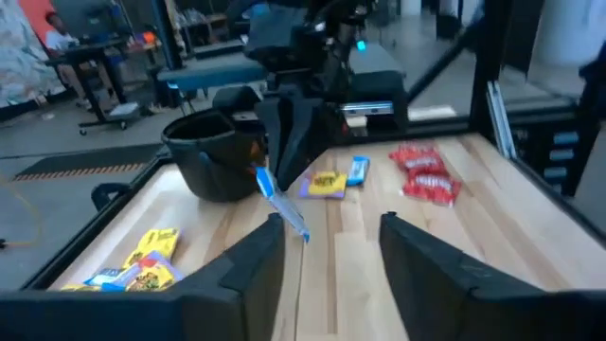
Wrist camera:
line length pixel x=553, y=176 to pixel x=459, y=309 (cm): 81.1
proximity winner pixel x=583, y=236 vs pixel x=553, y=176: pixel x=583, y=236
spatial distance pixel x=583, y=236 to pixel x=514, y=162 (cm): 19.2
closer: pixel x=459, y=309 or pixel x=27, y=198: pixel x=459, y=309
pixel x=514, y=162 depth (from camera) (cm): 54.2
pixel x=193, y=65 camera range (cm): 105.2
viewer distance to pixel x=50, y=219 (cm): 219.2
